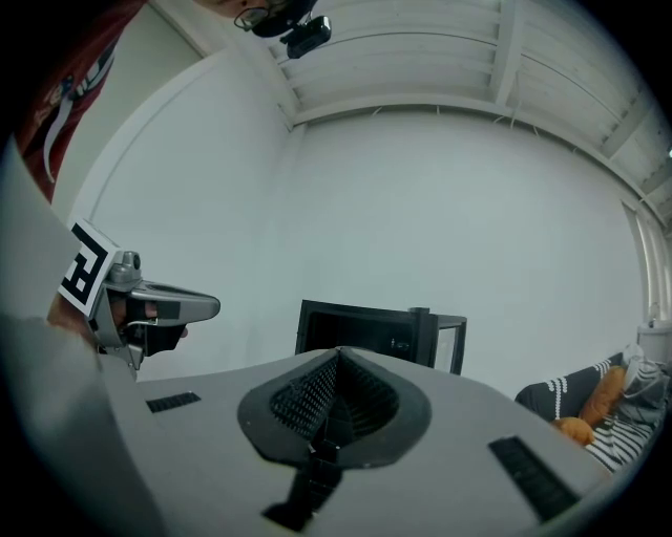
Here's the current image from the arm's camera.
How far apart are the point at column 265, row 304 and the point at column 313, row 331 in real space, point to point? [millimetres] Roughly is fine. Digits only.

653

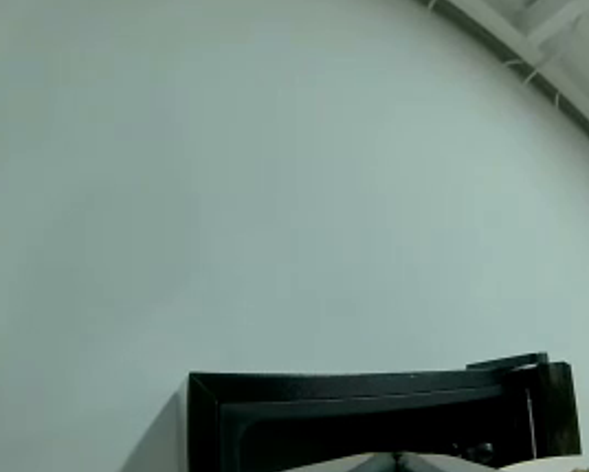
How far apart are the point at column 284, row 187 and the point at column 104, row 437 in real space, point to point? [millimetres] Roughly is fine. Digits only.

629

